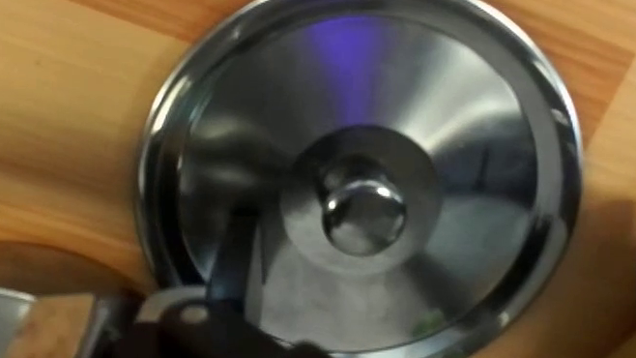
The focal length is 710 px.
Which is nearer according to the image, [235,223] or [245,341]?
[245,341]

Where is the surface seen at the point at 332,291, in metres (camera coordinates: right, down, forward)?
(0.004, 0.026, 0.165)

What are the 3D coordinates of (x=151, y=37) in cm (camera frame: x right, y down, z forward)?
(-3.4, -2.9, 14.4)

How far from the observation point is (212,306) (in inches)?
4.61

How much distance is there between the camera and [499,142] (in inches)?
6.06

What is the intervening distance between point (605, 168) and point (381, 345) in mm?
67

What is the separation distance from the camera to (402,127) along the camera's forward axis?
15.2cm

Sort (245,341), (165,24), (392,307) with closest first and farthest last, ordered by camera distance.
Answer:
(245,341) < (165,24) < (392,307)

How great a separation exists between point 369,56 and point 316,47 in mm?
11

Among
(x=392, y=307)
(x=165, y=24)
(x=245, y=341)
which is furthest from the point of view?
(x=392, y=307)

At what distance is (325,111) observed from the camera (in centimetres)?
15.0

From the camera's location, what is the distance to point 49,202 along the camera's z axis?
0.16 metres

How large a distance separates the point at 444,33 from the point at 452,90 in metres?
0.01

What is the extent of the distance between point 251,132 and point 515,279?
0.07 m

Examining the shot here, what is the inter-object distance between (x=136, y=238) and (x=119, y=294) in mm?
13

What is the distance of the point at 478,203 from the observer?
0.521 feet

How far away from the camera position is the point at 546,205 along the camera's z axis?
0.16 metres

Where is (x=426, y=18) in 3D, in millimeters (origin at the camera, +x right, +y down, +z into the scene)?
(22, -33, 144)

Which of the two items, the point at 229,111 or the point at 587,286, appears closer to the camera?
the point at 229,111

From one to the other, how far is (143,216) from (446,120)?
6.9 centimetres

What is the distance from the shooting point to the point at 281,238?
15.9cm

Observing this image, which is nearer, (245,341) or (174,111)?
(245,341)

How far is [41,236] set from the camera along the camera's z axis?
0.521 feet
